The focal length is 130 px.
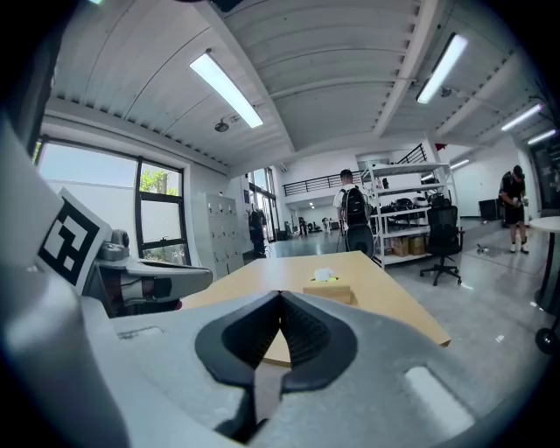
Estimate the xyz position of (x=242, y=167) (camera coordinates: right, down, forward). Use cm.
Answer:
(-95.7, -143.3, 305.2)

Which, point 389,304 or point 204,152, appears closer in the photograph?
point 389,304

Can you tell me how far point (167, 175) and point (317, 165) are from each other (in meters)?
4.953

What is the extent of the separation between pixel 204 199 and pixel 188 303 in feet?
6.387

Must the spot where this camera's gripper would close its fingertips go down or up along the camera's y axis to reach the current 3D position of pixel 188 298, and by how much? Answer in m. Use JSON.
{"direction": "down", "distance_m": 0.313}

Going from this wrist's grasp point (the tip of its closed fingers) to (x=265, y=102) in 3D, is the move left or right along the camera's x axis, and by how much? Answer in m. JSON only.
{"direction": "left", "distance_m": 0.217}

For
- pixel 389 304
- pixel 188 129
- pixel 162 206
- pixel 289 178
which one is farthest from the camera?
pixel 289 178

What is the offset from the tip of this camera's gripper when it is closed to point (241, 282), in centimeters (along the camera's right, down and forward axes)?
(-23.3, 29.3, 64.3)

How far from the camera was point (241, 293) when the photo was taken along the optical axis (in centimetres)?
60.5

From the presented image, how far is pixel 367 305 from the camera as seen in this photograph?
1.147 feet

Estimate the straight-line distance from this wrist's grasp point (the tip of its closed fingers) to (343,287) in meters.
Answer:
0.367

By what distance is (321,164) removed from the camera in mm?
4959

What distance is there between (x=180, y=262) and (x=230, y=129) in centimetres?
258.8

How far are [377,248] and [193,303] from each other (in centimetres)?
315.5

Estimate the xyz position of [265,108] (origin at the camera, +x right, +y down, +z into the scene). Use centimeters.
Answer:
(-23.6, -172.6, 157.9)

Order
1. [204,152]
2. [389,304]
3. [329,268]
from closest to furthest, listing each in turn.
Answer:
[389,304]
[329,268]
[204,152]

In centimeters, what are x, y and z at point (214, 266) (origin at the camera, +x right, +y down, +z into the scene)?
(-111.0, 68.5, 201.6)

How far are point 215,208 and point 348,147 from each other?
2.967 m

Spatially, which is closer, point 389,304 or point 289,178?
point 389,304

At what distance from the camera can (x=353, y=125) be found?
2042 mm

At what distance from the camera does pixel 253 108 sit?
1.241 metres

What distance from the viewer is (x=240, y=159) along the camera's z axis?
2.942 m

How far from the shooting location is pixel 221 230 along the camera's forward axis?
229.1cm

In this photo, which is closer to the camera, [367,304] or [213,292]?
[367,304]

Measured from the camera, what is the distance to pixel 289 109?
5.406ft

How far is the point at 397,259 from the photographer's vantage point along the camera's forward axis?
181.1cm

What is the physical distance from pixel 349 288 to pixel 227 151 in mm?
3094
